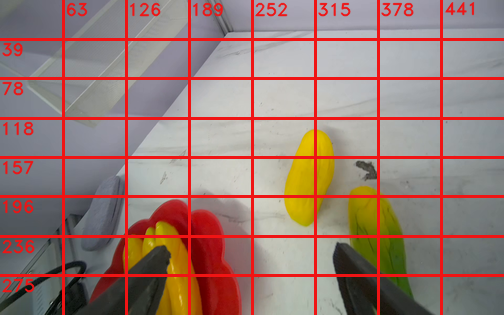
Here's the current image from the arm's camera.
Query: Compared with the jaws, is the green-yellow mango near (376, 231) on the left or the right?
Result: right
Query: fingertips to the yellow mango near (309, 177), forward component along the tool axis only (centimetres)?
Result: 12.4 centimetres
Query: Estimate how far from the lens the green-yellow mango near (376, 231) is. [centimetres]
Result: 17.6 centimetres
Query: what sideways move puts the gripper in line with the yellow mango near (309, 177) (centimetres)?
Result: right 7.9 centimetres
